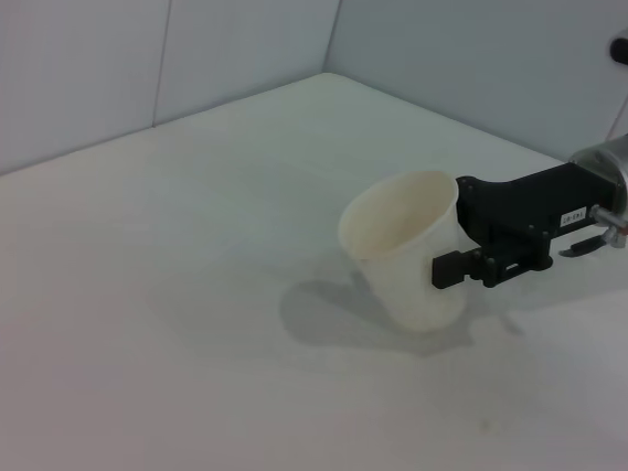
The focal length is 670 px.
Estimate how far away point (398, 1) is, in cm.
94.3
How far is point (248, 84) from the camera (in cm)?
81.2
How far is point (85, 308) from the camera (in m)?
0.402
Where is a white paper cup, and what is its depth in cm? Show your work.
Location: (398, 225)
Edges: (395, 176), (407, 328)
Span in the image = sqrt((407 - 395)^2 + (328 - 176)^2) = 152 px
Actual span: about 10.3 cm
Distance from the camera = focal length * actual span / span in the image = 670 * 10.3 / 152 = 45.4 cm
